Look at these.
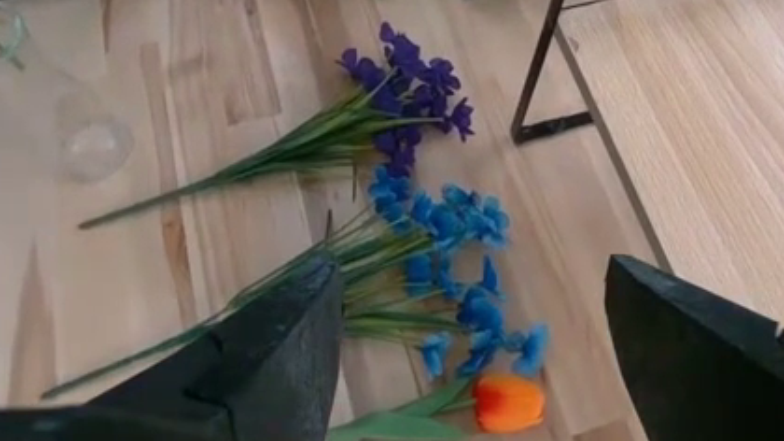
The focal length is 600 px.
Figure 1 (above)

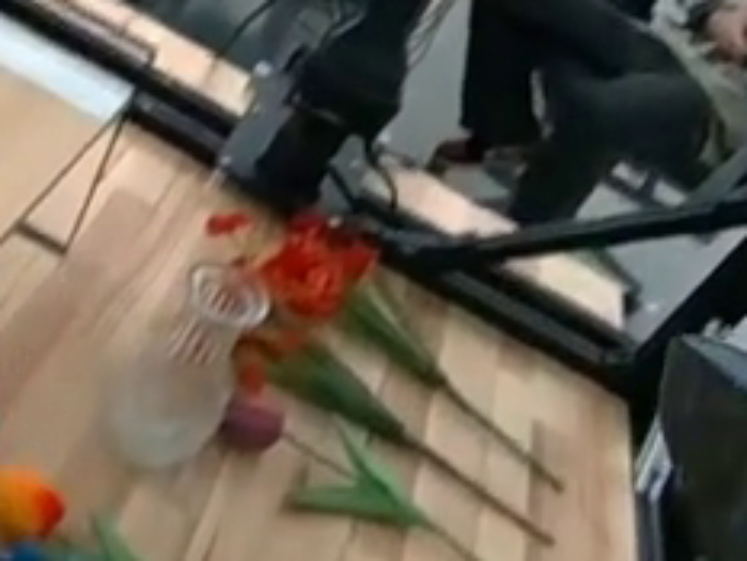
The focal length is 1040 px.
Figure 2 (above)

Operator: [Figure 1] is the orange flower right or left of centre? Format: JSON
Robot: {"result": "right"}
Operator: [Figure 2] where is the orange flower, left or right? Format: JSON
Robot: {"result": "left"}
